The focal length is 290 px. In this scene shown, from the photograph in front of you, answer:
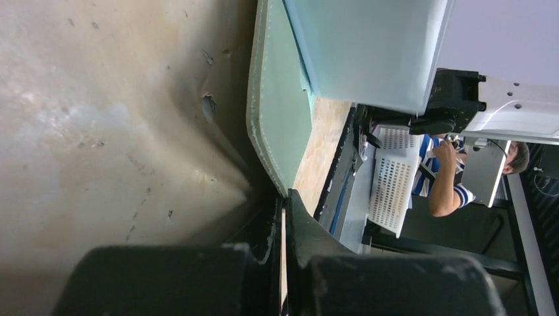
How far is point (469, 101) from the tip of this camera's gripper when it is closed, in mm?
346

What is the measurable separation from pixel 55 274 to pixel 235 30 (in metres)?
0.086

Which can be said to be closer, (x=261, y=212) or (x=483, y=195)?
(x=261, y=212)

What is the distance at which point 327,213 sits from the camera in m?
0.299

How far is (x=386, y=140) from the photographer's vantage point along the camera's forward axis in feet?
2.783

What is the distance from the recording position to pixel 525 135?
0.387 meters

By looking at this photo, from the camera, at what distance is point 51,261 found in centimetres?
5.3

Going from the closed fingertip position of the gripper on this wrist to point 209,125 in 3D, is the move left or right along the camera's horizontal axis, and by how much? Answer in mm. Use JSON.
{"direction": "left", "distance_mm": 24}

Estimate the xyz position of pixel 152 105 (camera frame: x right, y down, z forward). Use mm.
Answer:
(-33, -13, 71)

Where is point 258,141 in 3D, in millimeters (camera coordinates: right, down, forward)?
(-9, -6, 101)

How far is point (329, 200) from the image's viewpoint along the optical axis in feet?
0.987

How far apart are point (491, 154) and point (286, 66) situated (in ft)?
3.807

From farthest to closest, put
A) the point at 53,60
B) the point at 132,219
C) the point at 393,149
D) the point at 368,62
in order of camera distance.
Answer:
1. the point at 393,149
2. the point at 368,62
3. the point at 132,219
4. the point at 53,60

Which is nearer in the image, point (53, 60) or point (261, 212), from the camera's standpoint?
point (53, 60)

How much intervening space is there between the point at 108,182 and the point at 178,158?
22 millimetres

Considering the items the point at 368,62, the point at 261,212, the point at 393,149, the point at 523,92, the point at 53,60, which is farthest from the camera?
the point at 393,149

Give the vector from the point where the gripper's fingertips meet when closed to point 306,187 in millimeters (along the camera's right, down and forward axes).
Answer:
(17, 3, 66)

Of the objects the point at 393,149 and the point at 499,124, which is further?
the point at 393,149

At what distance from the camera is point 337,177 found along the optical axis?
323 millimetres

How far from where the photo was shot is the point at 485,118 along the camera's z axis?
0.375 m

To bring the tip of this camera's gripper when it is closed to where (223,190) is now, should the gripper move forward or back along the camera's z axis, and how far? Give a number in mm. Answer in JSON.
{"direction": "back", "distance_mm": 42}

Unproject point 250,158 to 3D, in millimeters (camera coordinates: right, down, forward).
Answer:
(-14, 0, 124)

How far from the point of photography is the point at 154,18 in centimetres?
6.7

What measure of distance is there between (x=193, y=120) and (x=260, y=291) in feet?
0.180

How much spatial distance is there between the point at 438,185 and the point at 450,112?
3.737 feet

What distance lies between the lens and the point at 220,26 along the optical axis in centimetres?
9.1

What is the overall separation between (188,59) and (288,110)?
6.1 centimetres
